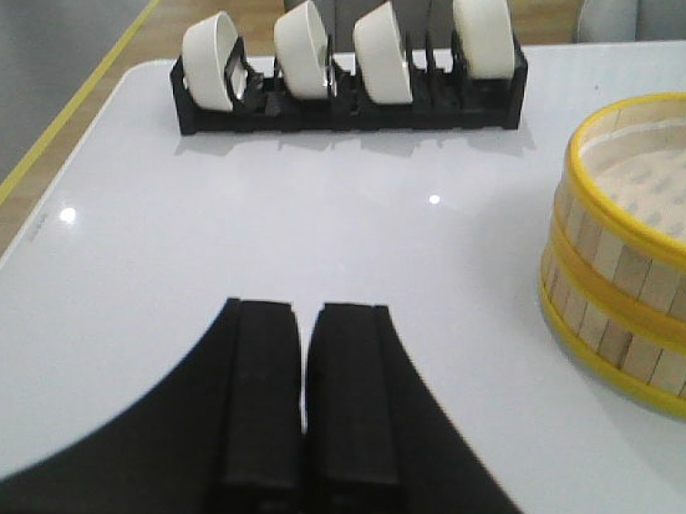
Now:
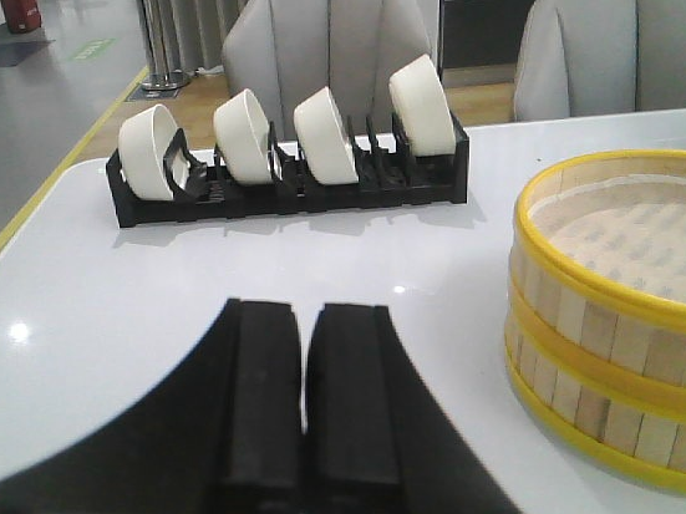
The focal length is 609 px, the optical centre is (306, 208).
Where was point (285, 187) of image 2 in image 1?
[340, 103]
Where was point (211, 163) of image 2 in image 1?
[268, 74]
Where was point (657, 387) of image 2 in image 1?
[679, 327]
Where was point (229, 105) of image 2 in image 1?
[291, 16]
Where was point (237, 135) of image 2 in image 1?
[296, 48]
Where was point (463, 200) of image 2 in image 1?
[515, 127]
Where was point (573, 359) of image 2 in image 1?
[604, 294]
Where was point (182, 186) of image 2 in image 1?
[239, 96]
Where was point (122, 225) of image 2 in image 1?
[183, 133]
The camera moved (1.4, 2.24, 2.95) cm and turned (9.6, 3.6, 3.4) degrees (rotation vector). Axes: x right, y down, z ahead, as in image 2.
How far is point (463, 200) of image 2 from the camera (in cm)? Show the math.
Same point in image 1: (515, 127)
Lens distortion: small
Corrected for the turn = (515, 127) rotated by (-9.6, -3.6, -3.4) degrees = (469, 219)
Parallax in y = 219 − 200 = 19 px
Pixels from centre = 219 − 208 = 11 px
Depth = (focal length × move down − pixels from centre × move ahead) / parallax = (609 × 2.24 − 11 × 2.95) / 19 = (1364.16 − 32.45) / 19 = 1331.71 / 19 = 70.1 cm
